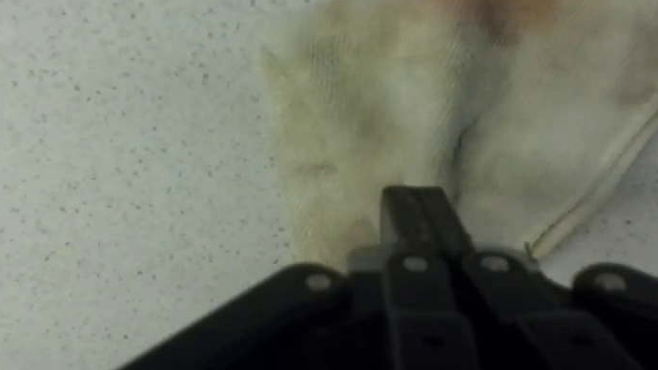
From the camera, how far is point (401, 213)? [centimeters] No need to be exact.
Estimated at 15 centimeters.

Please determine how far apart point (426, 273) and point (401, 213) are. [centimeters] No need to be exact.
About 3 centimeters.

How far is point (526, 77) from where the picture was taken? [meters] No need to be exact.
0.28 meters.

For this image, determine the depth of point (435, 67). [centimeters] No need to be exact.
Close to 27 centimeters.

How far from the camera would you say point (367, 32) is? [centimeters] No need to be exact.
It's about 27 centimeters away.

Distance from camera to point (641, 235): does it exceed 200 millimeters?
Yes

